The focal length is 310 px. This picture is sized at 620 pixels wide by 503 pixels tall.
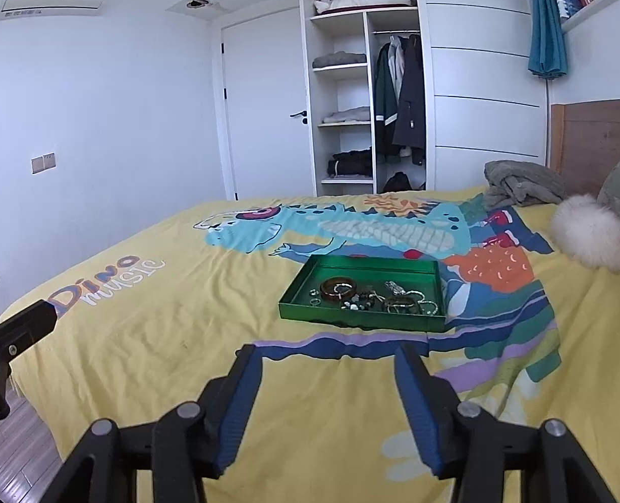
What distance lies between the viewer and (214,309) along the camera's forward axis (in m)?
0.621

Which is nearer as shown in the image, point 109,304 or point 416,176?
point 109,304

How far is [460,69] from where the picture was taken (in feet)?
4.445

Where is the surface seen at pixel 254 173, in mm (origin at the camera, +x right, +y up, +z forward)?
(-514, 722, 2761)

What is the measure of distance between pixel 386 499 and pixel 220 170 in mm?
2940

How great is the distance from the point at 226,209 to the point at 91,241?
1.055m

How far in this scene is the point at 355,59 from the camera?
5.394 feet

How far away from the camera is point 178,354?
0.494 meters

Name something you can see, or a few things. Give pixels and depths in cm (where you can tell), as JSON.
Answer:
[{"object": "brown bangle", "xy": [338, 289]}, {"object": "yellow dinosaur bedspread", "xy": [172, 312], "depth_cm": 61.8}, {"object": "green tray", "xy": [358, 318], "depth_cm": 52.6}]

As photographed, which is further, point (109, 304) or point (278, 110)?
point (278, 110)

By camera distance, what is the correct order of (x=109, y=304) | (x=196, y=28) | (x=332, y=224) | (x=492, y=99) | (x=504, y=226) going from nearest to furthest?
(x=109, y=304) → (x=504, y=226) → (x=332, y=224) → (x=492, y=99) → (x=196, y=28)

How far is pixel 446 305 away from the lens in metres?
0.531

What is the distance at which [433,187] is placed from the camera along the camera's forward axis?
168.3 cm

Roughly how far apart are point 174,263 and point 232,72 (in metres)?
2.324

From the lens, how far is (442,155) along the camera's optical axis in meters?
1.596

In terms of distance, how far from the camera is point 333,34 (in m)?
1.875

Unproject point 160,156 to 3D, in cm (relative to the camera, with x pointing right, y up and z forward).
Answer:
(-117.0, 74.5, 214.2)

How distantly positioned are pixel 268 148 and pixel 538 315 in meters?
2.537
